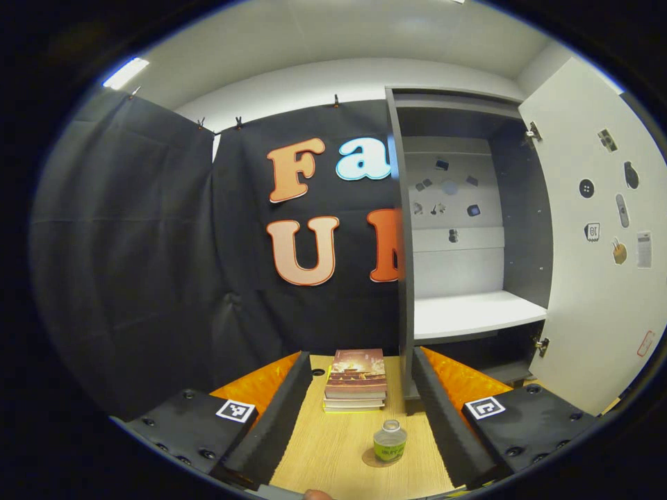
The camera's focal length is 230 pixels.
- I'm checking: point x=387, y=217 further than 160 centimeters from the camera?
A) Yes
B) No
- B
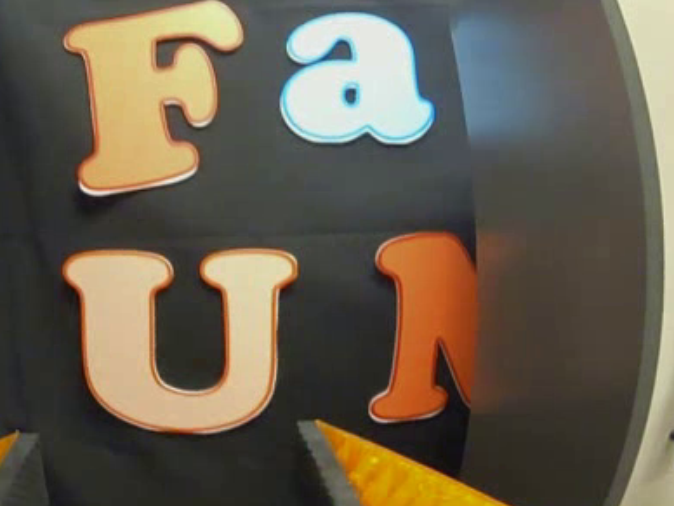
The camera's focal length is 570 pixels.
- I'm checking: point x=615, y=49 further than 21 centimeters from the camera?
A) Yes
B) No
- A
